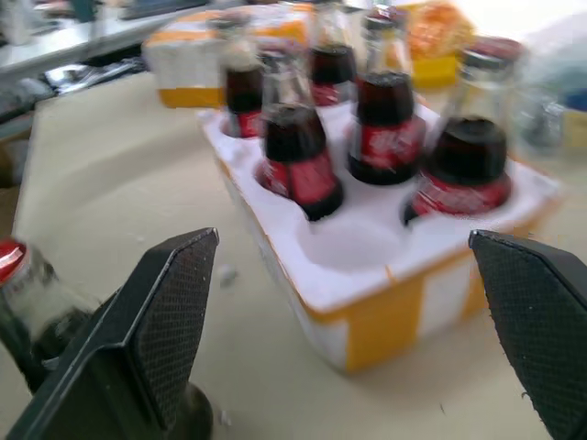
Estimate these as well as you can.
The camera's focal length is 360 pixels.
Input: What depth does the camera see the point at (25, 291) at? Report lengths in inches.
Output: 5.2 in
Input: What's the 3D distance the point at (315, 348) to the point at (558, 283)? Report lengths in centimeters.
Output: 21.1 cm
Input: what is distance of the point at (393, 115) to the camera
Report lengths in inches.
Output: 9.9 in
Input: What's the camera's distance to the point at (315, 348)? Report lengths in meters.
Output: 0.260 m
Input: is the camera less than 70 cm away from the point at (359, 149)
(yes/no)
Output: yes
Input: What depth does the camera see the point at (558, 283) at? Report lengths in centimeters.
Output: 6.7 cm
